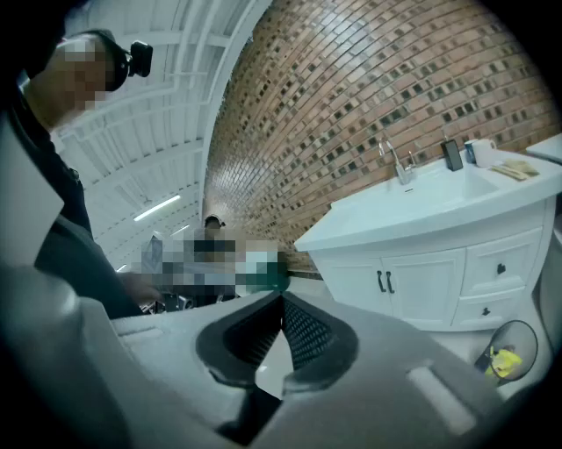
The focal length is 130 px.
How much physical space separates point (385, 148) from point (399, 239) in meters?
0.537

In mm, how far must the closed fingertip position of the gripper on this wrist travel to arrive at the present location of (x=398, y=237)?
383

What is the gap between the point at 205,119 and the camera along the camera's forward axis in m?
1.581

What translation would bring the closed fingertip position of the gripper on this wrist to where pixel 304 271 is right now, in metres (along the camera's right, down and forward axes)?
(0.296, 0.558, 1.539)

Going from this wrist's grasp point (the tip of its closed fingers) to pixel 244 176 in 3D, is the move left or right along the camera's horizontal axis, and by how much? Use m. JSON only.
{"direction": "left", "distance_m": 0.445}

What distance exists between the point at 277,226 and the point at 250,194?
1.762 feet

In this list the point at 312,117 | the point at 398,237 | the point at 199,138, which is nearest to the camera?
the point at 398,237

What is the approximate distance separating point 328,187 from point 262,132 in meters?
0.762

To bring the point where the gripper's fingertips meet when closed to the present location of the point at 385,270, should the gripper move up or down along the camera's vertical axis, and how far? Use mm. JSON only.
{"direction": "down", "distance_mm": 121}

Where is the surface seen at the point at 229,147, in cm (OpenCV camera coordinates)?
(-64.5, -94.7, 144.4)

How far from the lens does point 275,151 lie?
1051 mm

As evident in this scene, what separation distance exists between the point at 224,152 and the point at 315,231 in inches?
64.96

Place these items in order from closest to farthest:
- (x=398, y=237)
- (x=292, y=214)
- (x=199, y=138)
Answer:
(x=398, y=237)
(x=292, y=214)
(x=199, y=138)

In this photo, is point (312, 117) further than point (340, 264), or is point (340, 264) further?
point (312, 117)

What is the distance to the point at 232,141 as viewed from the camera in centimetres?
135.7

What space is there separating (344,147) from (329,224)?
1.607 feet

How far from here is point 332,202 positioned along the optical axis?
93.7 centimetres

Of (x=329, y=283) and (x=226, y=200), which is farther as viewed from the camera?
(x=226, y=200)

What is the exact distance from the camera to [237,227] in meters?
2.468

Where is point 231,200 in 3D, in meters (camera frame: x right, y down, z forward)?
(-0.832, -0.395, 2.090)

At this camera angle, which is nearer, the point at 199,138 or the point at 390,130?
the point at 390,130

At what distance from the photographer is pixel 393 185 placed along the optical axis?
580 millimetres

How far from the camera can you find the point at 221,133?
1.415 m

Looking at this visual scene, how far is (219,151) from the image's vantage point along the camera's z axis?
1.648 metres

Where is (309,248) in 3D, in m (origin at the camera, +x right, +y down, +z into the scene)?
(0.124, 0.110, 0.583)

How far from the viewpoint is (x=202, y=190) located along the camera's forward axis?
9.894ft

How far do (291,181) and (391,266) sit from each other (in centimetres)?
94.2
